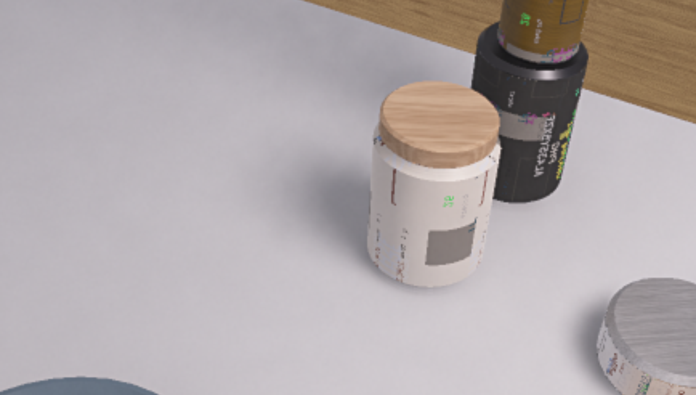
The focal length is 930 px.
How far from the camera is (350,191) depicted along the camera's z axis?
654mm

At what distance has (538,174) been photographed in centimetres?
63.0

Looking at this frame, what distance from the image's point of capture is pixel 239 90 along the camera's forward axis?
74.2 cm

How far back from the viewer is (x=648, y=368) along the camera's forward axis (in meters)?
0.49

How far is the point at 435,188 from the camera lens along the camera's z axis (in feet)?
1.73

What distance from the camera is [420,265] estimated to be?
1.856 ft
